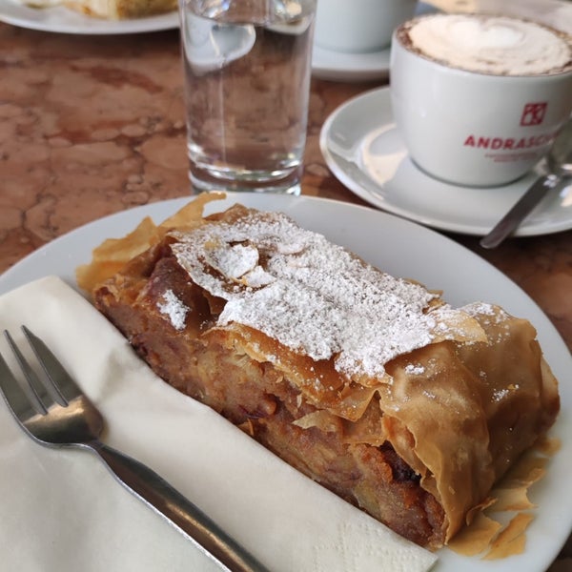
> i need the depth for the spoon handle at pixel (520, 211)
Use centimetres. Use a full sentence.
The camera sees the spoon handle at pixel (520, 211) at a depth of 45.4 cm.
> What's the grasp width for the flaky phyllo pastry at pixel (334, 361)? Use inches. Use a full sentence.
A grasp on the flaky phyllo pastry at pixel (334, 361) requires a jaw opening of about 2.7 in.
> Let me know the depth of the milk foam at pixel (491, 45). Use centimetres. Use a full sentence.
From the viewpoint of this photo, the milk foam at pixel (491, 45) is 46.3 cm away.
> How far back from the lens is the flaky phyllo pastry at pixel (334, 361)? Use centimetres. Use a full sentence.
The distance from the camera to the flaky phyllo pastry at pixel (334, 361) is 34.6 cm.
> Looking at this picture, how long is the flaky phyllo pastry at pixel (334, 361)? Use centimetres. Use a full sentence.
The object referred to as the flaky phyllo pastry at pixel (334, 361) is roughly 15.3 cm long.
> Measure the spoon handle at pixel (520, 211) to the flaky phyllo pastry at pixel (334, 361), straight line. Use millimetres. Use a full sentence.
The straight-line distance between the spoon handle at pixel (520, 211) and the flaky phyllo pastry at pixel (334, 361) is 147 mm.
